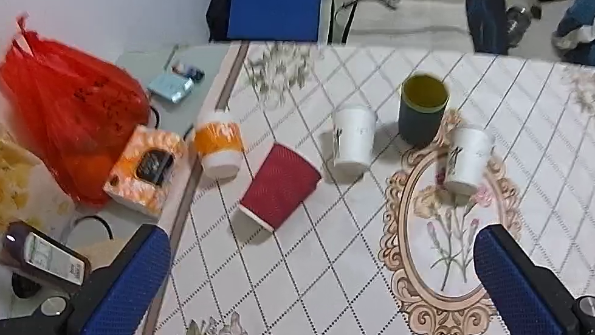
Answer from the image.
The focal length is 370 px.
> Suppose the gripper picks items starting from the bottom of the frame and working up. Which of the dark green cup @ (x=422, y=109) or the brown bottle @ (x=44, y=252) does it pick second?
The dark green cup
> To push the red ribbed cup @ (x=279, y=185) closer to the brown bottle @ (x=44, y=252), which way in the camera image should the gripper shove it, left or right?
Left
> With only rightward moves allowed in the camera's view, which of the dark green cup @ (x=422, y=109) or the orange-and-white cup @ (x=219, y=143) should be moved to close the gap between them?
The orange-and-white cup
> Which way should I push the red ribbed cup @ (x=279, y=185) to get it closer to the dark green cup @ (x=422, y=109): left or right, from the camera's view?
Right
